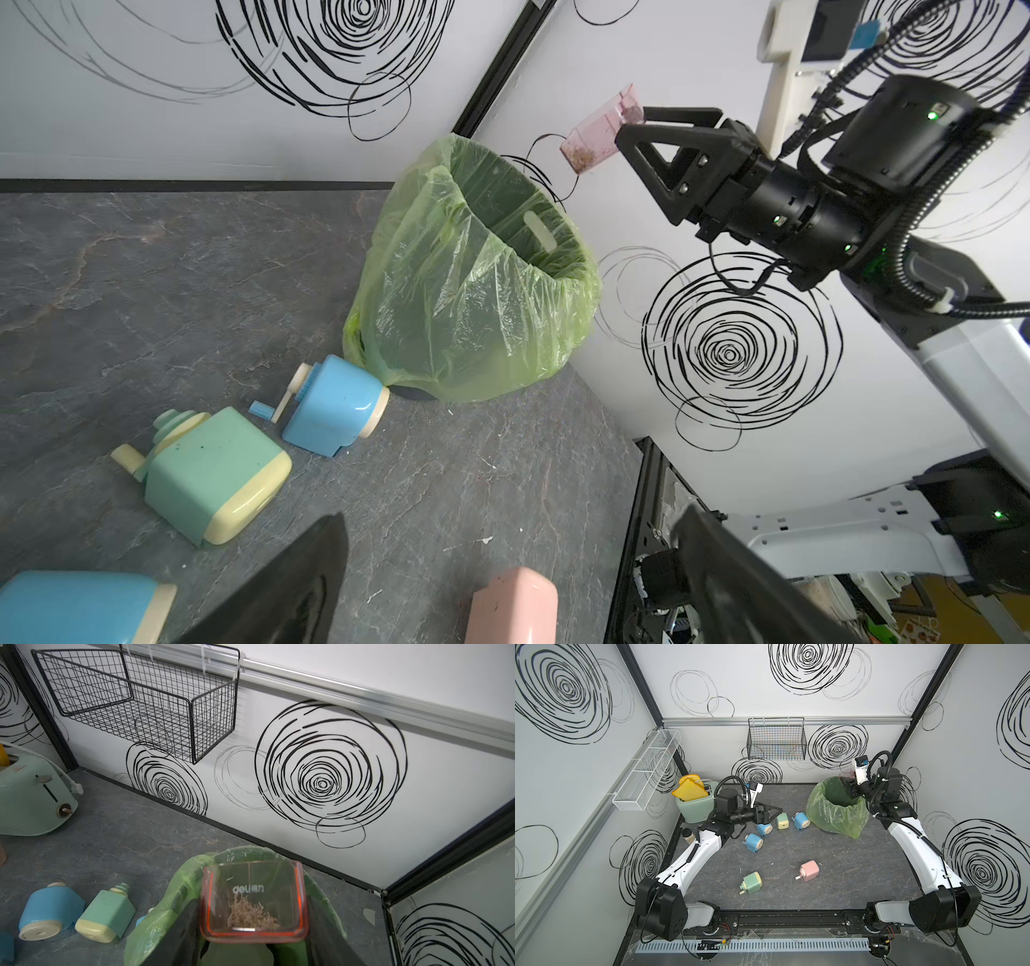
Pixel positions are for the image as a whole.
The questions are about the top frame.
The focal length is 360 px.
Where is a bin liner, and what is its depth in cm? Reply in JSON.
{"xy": [475, 311], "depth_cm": 29.3}
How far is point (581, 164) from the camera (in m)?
0.34
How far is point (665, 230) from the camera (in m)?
0.67
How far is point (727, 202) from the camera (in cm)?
26.6
